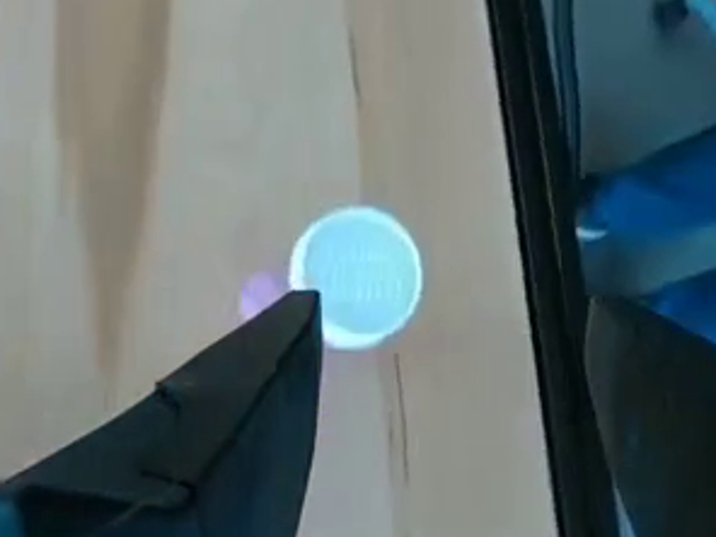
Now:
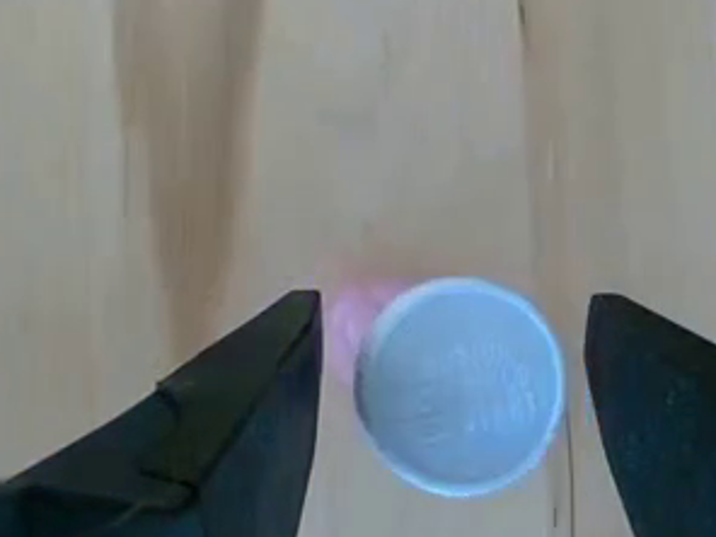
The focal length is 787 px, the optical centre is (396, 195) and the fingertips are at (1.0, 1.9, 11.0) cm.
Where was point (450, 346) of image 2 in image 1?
[345, 250]
